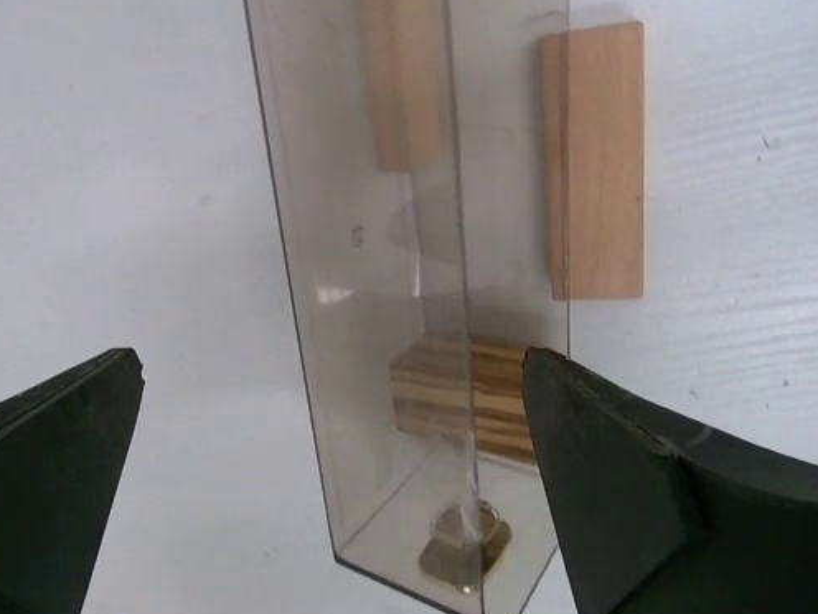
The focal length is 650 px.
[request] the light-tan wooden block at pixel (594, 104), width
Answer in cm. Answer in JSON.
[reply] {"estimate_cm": 3}
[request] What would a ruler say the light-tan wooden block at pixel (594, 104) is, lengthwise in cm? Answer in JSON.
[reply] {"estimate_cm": 9}
